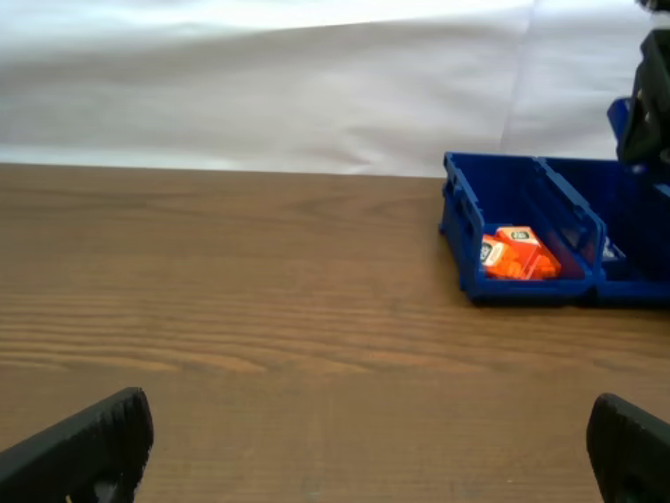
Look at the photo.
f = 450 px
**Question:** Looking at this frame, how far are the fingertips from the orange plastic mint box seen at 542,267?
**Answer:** 330 mm.

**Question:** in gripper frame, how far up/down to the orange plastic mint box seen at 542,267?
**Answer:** 110 mm down.

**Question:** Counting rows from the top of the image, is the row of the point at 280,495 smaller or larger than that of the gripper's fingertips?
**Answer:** Larger.

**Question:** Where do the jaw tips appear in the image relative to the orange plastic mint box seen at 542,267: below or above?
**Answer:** Below.

